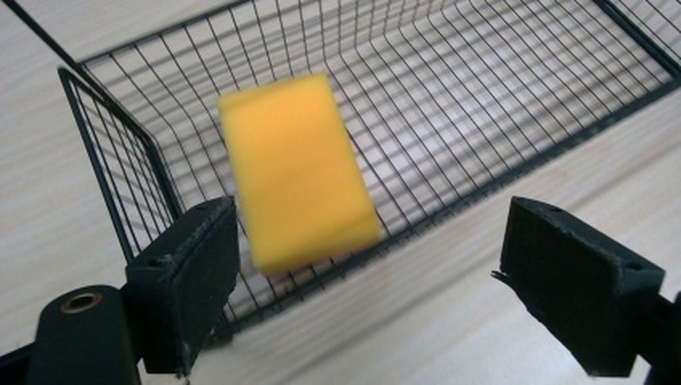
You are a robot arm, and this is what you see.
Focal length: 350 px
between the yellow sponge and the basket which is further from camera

The basket sits farther back.

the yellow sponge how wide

64 millimetres or so.

